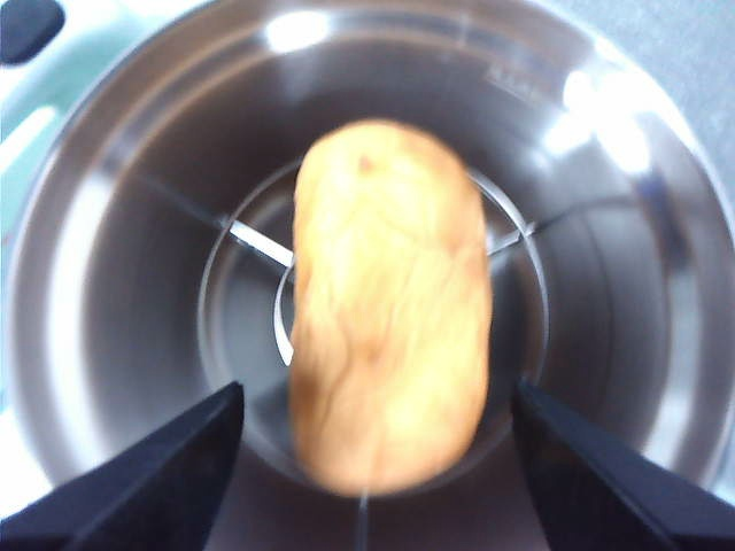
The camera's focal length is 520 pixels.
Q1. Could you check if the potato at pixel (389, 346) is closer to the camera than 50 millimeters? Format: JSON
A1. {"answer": false}

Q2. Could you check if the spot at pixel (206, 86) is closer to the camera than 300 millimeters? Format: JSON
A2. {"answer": true}

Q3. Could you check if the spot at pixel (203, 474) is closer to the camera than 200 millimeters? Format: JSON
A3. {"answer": true}

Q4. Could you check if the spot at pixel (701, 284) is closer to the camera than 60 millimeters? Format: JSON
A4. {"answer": false}

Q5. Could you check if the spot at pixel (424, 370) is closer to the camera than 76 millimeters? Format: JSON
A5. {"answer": false}

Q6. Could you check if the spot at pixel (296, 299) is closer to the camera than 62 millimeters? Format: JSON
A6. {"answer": false}

